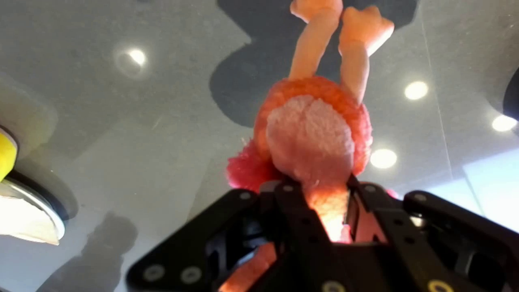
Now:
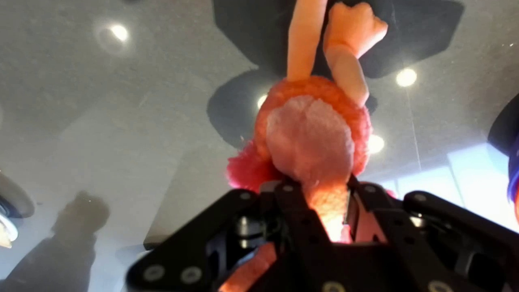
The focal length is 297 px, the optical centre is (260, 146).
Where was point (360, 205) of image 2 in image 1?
on the gripper
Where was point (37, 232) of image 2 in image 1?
[81, 232]
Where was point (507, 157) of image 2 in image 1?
out of view
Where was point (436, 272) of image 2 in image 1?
on the gripper
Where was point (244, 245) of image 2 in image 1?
moved
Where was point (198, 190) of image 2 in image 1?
hidden
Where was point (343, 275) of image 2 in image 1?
on the gripper
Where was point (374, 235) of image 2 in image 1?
on the gripper
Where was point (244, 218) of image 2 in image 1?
on the gripper
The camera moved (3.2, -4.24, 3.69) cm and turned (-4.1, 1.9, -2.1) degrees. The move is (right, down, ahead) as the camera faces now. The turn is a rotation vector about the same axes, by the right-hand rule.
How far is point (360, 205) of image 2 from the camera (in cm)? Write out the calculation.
Same point in image 1: it moves with the camera, so can't triangulate
Depth ≈ 12.1 cm
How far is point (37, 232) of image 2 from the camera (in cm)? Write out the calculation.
Same point in image 1: (81, 232)
Lens distortion: small
Without the rotation = (81, 232) rotated by (4.1, -1.9, 2.1) degrees = (68, 204)
Disparity in x = 68 - 37 = 31 px
Pixels from centre = 68 - 260 = -192 px
Depth = (focal length · move right - pixels from centre · move ahead) / disparity = (297 · 3.2 - (-192) · 3.69) / 31 = (950.4 - (-708.48)) / 31 = 1658.88 / 31 = 53.5 cm
